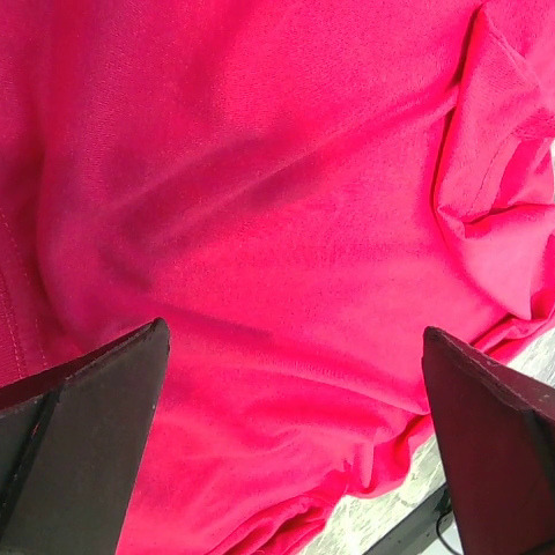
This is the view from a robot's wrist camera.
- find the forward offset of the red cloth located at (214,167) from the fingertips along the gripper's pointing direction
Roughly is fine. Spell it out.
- Five centimetres.
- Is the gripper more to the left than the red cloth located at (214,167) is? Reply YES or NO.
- NO.
